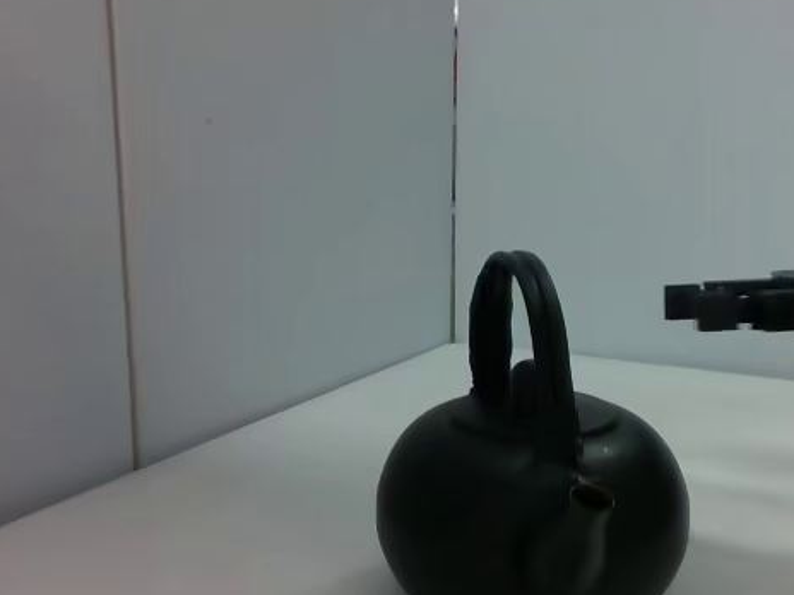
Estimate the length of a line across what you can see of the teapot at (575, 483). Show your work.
Physical span ≈ 11.4 cm
Edge pixels: (429, 410), (687, 539)
Span in the image = √((687 − 429)² + (539 − 410)²) = 288 px
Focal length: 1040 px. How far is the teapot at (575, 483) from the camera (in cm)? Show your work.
Depth = focal length × physical span ÷ span in the image = 1040 × 11.4 ÷ 288 = 41.2 cm
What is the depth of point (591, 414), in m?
0.406
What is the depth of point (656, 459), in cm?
40.2
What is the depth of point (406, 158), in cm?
86.4
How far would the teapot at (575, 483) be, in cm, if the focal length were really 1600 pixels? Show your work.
Depth = focal length × physical span ÷ span in the image = 1600 × 11.4 ÷ 288 = 63.3 cm
